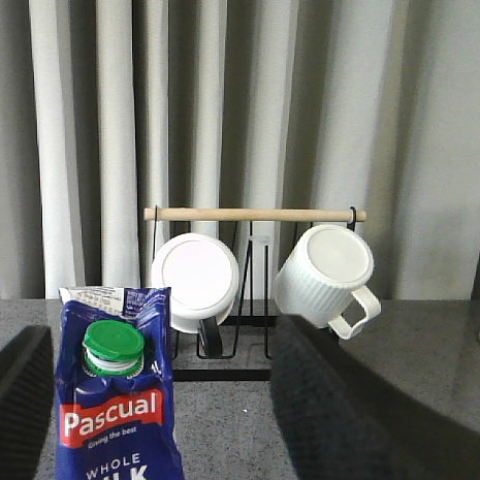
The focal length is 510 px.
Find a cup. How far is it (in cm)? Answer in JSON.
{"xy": [326, 270], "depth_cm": 49.4}
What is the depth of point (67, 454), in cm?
23.5
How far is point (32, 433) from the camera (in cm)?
9.9
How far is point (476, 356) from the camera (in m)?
0.616
